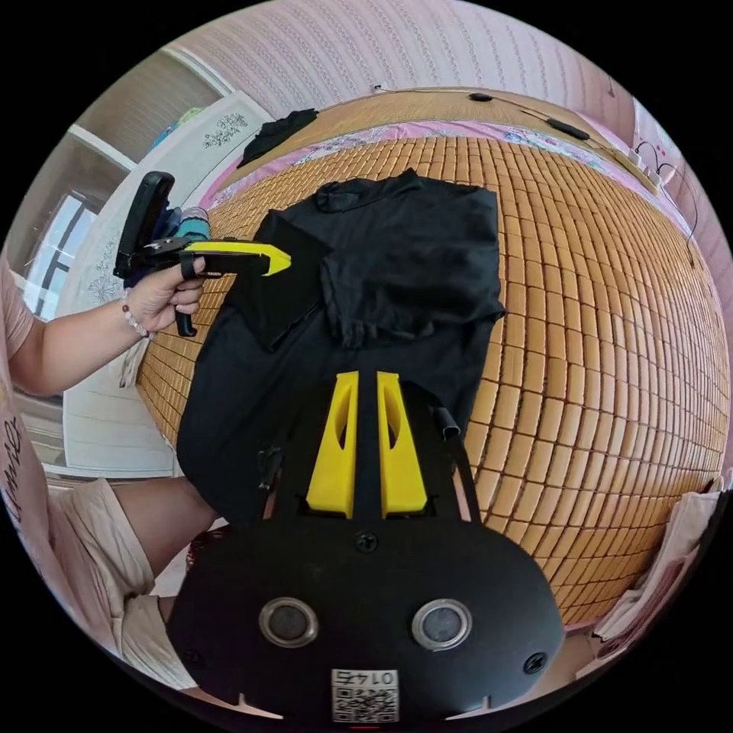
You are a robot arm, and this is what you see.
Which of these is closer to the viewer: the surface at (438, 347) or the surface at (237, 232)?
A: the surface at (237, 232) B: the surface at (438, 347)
B: the surface at (438, 347)
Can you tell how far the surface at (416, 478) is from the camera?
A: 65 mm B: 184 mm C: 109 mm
A: 65 mm
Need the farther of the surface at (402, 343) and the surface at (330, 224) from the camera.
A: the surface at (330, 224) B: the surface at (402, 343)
A: the surface at (330, 224)
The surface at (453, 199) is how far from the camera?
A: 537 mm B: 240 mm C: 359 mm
B: 240 mm
